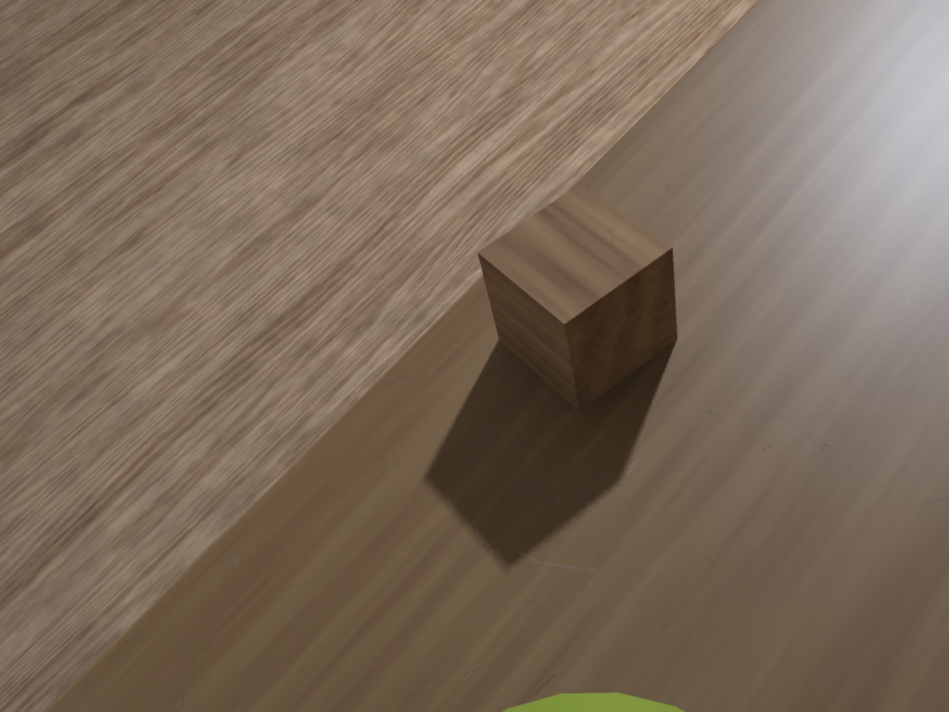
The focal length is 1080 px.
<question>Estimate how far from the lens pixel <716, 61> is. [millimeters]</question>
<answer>293 mm</answer>
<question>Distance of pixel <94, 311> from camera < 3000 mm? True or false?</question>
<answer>true</answer>
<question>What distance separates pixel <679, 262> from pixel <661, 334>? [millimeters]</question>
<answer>27 mm</answer>
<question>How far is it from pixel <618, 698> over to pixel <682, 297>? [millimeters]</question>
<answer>119 mm</answer>
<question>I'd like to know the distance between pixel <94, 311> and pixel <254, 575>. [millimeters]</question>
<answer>1349 mm</answer>
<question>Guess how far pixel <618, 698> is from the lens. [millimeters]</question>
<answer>141 mm</answer>
